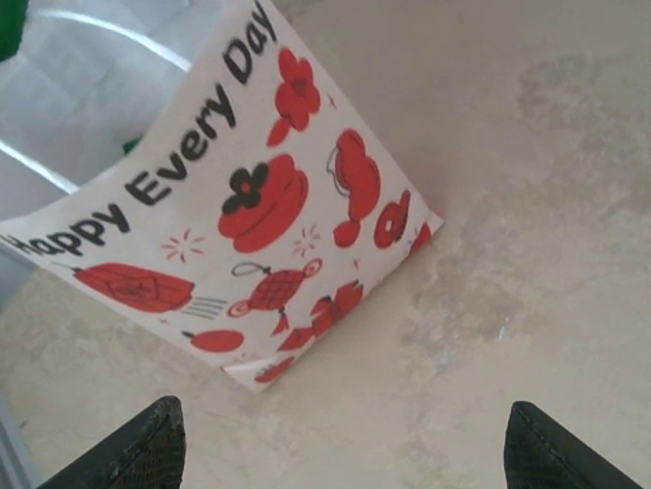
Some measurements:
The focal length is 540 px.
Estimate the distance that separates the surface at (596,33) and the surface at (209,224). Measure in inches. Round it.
roughly 15 in
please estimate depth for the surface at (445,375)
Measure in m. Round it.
roughly 0.38 m
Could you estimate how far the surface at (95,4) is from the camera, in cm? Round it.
roughly 36 cm
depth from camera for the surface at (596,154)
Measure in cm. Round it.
roughly 40 cm
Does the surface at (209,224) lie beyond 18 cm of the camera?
yes
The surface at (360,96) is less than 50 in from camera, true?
yes
